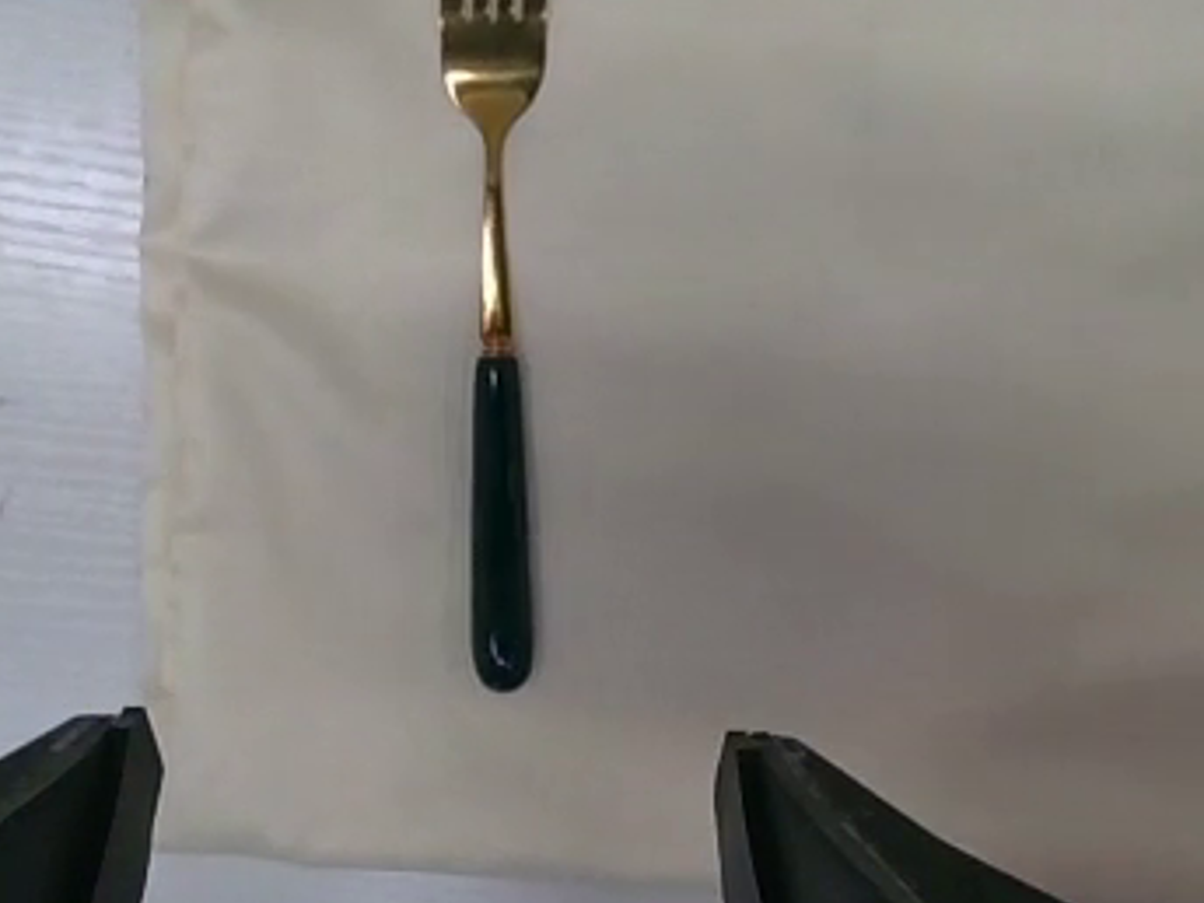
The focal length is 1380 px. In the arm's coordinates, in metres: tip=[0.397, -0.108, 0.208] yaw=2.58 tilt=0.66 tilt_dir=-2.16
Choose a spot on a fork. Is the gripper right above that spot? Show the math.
Fork: pixel (495, 29)
Where the gripper would land: (445, 498)
Error right in the image ≈ 0.011 m
Error up in the image ≈ 0.108 m
Image right, in the arm's axes = (cos(yaw), sin(yaw)) = (cos(2.58), sin(2.58)) = (-0.846, 0.533)
Image up, in the arm's axes = (-sin(yaw), cos(yaw)) = (-0.533, -0.846)
Move = error right × image right + error up × image up = 0.011 × (-0.846, 0.533) + 0.108 × (-0.533, -0.846) = (-0.067, -0.086) m
Goal = tip + move = (0.397, -0.108) + (-0.067, -0.086) = (0.330, -0.194) m
Length of the move = √((-0.067)² + (-0.086)²) = 0.109 m
Lined up (within 0.02 m)? 0.109 ≥ 0.02, so no
